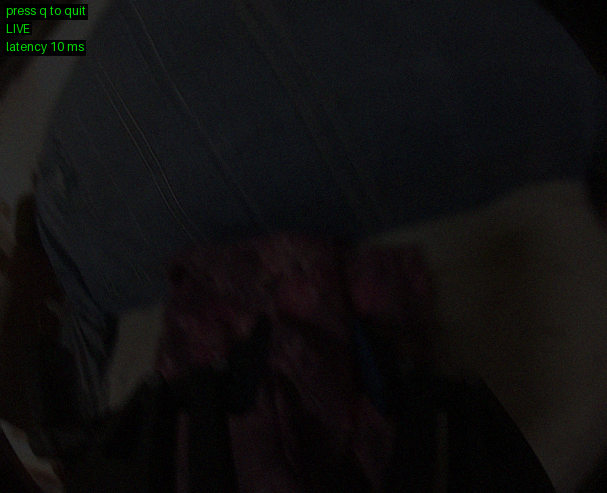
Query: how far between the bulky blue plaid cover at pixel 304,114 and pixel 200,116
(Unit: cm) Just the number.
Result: 8.2
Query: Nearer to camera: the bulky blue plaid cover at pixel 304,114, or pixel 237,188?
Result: bulky blue plaid cover at pixel 304,114
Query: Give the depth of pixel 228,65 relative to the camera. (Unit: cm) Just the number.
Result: 11.5
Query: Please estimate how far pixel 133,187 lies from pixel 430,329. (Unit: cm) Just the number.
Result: 29.8
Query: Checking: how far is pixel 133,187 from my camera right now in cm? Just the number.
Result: 19.3
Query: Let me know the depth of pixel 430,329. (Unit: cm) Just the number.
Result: 12.9
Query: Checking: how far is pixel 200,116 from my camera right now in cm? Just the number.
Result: 14.2
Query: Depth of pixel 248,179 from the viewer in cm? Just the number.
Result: 17.4
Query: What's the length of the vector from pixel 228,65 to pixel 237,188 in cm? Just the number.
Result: 10.1
